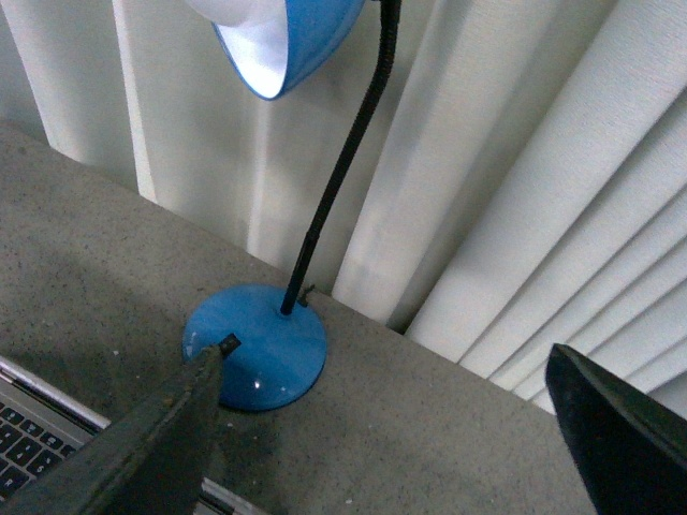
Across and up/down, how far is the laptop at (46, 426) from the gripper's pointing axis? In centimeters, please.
left: 23.6, down: 20.1

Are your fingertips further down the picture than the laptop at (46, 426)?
no

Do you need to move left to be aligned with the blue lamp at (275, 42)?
yes

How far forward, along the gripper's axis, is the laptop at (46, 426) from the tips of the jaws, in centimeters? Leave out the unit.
14.1

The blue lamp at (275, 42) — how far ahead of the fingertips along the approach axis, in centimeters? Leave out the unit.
14.3

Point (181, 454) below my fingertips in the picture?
yes

